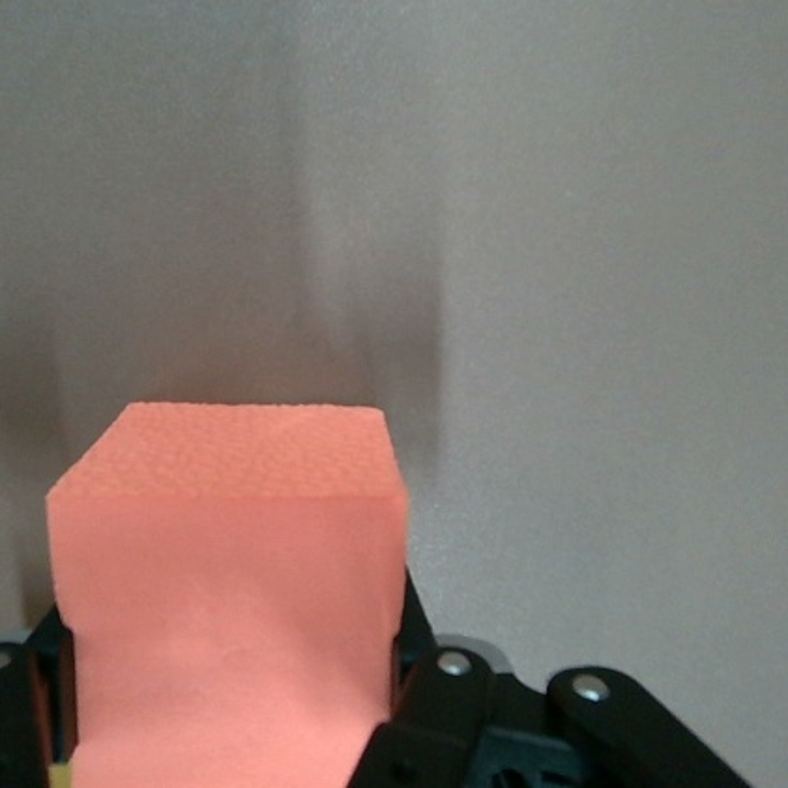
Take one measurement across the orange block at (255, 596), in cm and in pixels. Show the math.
Actual size ≈ 5.7 cm
Opposite edges: (57, 596), (403, 596)
Apparent size = 403 - 57 = 346 px
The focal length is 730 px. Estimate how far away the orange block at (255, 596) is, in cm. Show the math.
Distance from the camera = focal length · actual size / apparent size = 730 · 5.7 / 346 = 12.0 cm
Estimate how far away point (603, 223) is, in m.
0.170
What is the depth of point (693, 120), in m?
0.167
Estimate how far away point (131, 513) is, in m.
0.115
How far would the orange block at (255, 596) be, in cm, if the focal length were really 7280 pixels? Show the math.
Distance from the camera = focal length · actual size / apparent size = 7280 · 5.7 / 346 = 119.9 cm
